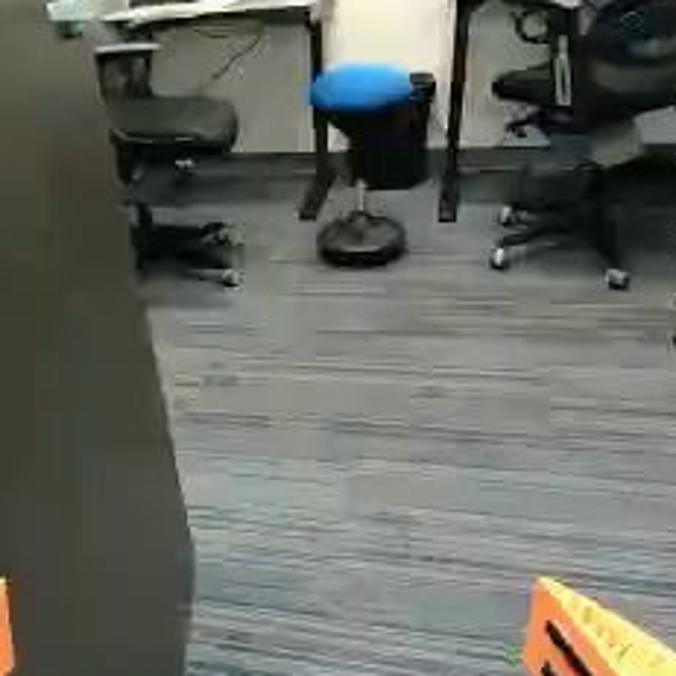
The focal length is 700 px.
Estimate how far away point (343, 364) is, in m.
1.925
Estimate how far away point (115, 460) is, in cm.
83.7
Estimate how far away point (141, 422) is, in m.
0.963
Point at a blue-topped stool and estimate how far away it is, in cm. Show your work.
Location: (376, 103)
Edges: (373, 65), (373, 264)
Size in the image = 264 - 65 = 199 px
Real size ≈ 59.5 cm
Distance from the camera = focal length · real size / size in the image = 700 · 59.5 / 199 = 209.3 cm
